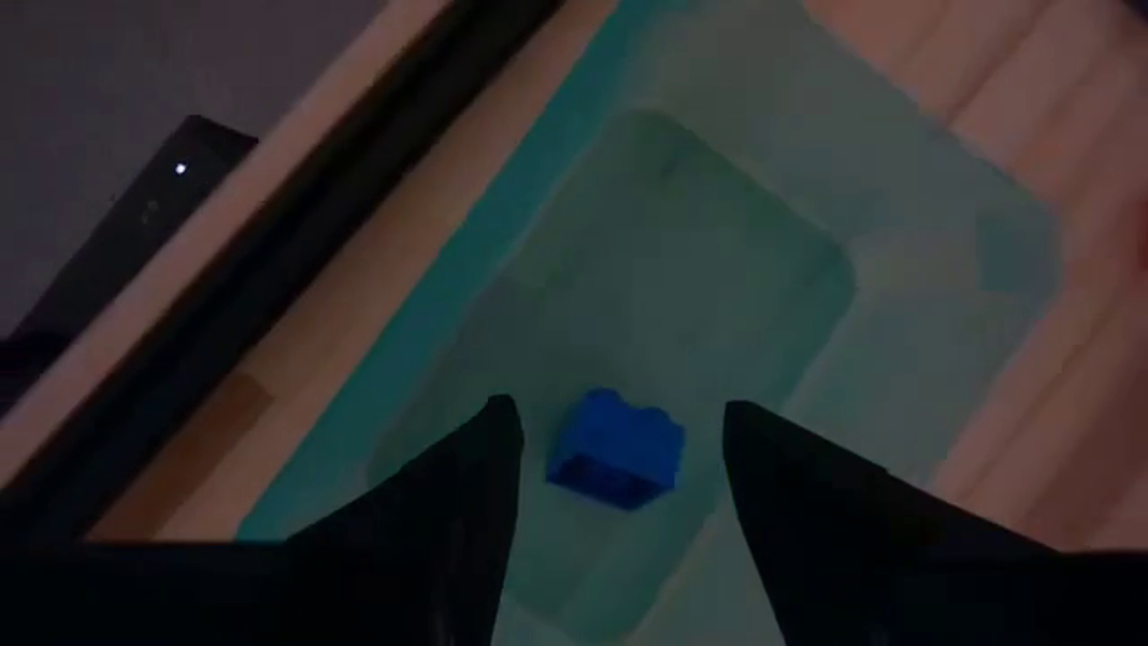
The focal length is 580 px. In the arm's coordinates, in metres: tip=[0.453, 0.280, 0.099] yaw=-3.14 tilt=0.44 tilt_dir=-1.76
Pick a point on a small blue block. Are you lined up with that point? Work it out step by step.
Small blue block: at (616, 458)
Where the gripper would land: (598, 412)
Gap right in the image ≈ 0.004 m
Gap up in the image ≈ -0.012 m
Image right, in the arm's axes = (cos(yaw), sin(yaw)) = (cos(-3.14), sin(-3.14)) = (-1.000, -0.002)
Image up, in the arm's axes = (-sin(yaw), cos(yaw)) = (0.002, -1.000)
Move = gap right × image right + gap up × image up = 0.004 × (-1.000, -0.002) + (-0.012) × (0.002, -1.000) = (-0.004, 0.012) m
Target = tip + move = (0.453, 0.280) + (-0.004, 0.012) = (0.449, 0.292) m
Distance to move = √((-0.004)² + 0.012²) = 0.013 m
Lined up (within 0.02 m)? 0.013 < 0.02, so yes
